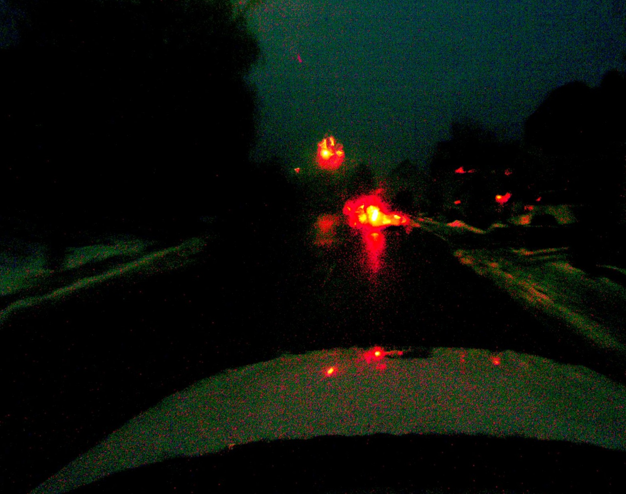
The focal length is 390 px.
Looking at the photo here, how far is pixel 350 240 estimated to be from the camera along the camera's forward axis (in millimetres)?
15285

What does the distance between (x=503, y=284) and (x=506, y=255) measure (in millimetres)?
4517

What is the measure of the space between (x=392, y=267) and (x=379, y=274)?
0.93 meters

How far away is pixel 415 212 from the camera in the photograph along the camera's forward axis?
3368cm

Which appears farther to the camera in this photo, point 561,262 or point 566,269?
point 561,262

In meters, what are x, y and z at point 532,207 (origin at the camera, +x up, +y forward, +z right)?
(1.21, 11.47, 7.29)

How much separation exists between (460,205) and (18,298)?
125 ft

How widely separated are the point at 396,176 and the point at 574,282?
2649 inches

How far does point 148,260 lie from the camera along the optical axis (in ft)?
33.0

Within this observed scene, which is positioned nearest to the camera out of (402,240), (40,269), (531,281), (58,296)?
(531,281)

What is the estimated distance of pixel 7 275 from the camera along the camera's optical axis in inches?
333

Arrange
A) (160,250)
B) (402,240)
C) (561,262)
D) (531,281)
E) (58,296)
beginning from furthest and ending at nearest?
(402,240) → (160,250) → (561,262) → (58,296) → (531,281)

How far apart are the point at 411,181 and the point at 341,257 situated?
63.2 metres

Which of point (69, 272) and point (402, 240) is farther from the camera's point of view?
point (402, 240)

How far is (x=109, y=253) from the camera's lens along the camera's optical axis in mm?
11428

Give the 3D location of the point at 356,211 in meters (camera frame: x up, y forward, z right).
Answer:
(3.15, 35.02, 4.27)

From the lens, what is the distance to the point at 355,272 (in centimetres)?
858

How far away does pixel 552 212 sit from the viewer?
1118cm

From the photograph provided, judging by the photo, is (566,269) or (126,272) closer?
(566,269)

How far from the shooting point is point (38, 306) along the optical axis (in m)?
6.53

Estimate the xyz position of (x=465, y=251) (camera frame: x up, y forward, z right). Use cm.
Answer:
(-17, 1107, 467)

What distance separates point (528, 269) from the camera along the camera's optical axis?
7426 millimetres

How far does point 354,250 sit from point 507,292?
6.74 meters
